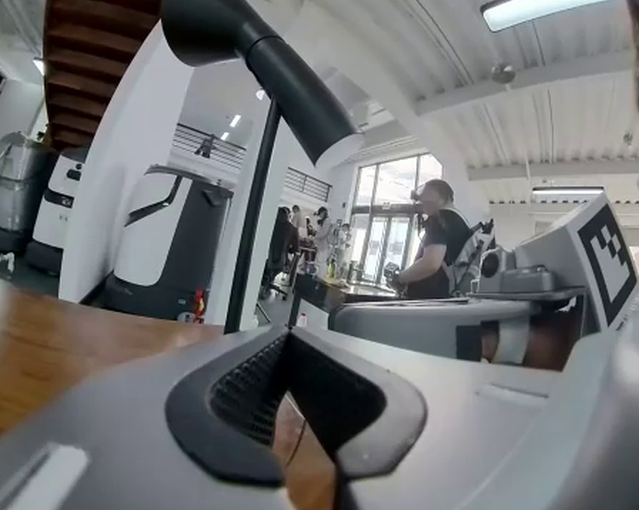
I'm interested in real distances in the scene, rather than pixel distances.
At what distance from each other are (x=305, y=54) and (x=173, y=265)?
5.545ft

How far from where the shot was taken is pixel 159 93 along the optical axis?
114.6 cm

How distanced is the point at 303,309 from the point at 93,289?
1511mm

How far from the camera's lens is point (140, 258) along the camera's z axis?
108.8 cm

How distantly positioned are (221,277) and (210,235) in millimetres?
408

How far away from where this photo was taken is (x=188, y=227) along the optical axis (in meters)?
1.212

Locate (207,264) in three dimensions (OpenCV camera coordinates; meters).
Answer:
(-0.731, 0.076, 1.301)

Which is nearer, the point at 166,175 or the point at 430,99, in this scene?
the point at 166,175

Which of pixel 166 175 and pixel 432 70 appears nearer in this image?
pixel 166 175

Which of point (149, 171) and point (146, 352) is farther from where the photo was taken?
point (149, 171)

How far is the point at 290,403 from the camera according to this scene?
15.66 inches

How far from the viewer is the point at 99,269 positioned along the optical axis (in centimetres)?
106.2

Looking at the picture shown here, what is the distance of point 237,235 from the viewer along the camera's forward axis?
39.78 inches

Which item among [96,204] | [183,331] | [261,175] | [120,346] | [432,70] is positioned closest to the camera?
[261,175]

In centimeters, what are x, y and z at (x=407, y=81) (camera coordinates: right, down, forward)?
(97.9, -174.2, 176.4)

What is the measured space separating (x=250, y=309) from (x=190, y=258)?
0.546 metres

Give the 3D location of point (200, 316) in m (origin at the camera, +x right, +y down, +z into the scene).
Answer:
(-0.788, 0.443, 1.312)

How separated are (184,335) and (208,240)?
915 mm

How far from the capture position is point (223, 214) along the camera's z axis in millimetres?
1319

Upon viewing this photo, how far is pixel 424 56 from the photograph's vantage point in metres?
1.393

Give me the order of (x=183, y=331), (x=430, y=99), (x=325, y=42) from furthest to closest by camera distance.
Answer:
(x=430, y=99) > (x=325, y=42) > (x=183, y=331)

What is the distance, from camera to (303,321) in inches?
61.38

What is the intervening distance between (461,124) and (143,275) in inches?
142.28
